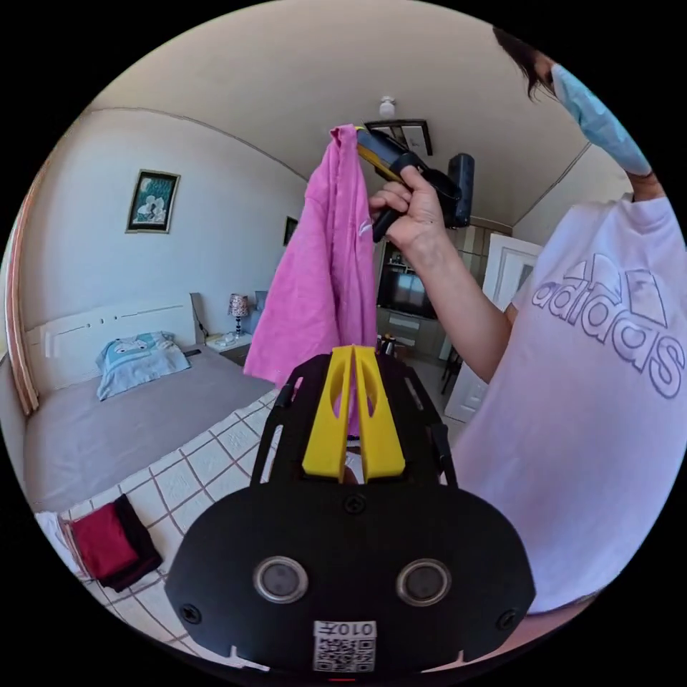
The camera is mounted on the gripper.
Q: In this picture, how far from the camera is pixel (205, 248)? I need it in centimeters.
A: The camera is 201.5 cm from pixel (205, 248).
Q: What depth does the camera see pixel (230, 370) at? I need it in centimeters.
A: About 178.0 cm.
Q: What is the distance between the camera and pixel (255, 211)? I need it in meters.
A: Pixel (255, 211) sits about 2.449 m away.
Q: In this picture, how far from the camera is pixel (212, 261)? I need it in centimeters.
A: Around 216.4 cm.
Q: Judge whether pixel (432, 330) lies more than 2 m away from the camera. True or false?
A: True.
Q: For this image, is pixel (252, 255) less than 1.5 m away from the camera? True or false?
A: False.
